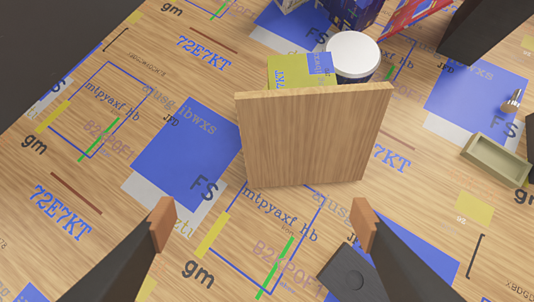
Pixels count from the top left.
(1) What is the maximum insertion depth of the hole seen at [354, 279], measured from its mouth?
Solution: 0.3 cm
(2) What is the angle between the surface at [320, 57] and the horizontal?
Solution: 0°
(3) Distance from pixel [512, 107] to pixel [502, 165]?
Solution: 8.9 cm
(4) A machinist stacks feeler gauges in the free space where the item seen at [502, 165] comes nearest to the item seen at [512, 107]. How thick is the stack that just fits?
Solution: 6.2 cm
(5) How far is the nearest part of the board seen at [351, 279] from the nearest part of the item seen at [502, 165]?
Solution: 20.1 cm
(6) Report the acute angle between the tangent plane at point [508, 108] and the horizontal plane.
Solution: 90°
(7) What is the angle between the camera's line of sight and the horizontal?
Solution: 72°
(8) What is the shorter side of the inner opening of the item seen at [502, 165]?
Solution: 3.0 cm
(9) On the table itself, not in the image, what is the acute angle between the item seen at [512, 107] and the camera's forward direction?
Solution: 42°
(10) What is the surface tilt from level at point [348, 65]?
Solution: 0°
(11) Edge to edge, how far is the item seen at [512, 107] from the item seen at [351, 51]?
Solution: 18.4 cm
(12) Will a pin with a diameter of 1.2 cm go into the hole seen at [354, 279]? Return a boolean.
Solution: true
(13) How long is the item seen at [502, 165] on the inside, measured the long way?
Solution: 6.5 cm
